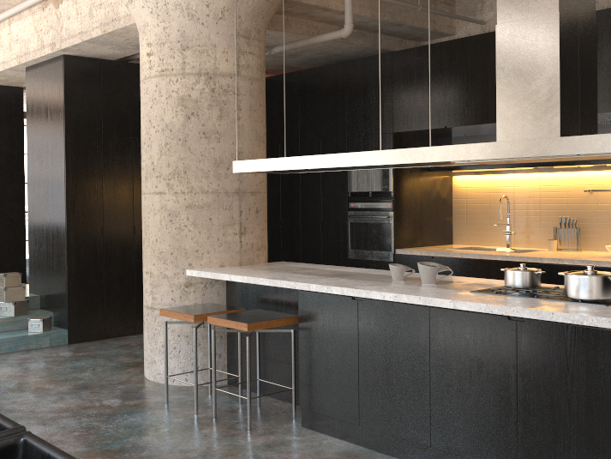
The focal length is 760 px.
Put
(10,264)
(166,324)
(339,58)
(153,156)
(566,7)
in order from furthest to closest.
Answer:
(10,264) → (339,58) → (153,156) → (166,324) → (566,7)

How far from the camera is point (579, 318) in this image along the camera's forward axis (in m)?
3.53

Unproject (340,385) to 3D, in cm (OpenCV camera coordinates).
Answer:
(22, 96, 472)

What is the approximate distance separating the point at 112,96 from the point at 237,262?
305 cm

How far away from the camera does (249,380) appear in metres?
4.95

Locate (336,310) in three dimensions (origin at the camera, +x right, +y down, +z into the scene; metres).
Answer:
(0.19, 0.50, 4.73)

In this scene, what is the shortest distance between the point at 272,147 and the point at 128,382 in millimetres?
4018

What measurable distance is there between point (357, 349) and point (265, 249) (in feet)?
6.89

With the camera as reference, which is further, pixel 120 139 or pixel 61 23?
pixel 120 139

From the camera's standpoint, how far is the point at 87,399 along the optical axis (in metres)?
5.76

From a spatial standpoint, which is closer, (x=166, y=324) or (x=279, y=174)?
(x=166, y=324)

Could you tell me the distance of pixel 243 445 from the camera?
4659mm

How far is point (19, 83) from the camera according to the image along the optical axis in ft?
31.9

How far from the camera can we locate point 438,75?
24.6ft

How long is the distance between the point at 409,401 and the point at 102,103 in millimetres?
5247

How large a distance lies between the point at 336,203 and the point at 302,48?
178 cm

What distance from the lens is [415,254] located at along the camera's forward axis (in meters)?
7.83

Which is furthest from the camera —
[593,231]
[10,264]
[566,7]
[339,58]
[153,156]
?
[10,264]

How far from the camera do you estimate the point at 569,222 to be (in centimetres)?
747

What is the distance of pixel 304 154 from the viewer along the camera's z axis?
899 cm

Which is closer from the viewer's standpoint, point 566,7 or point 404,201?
point 566,7

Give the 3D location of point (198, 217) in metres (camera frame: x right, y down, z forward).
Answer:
(-0.86, -0.10, 6.08)

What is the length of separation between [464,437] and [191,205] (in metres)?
2.98
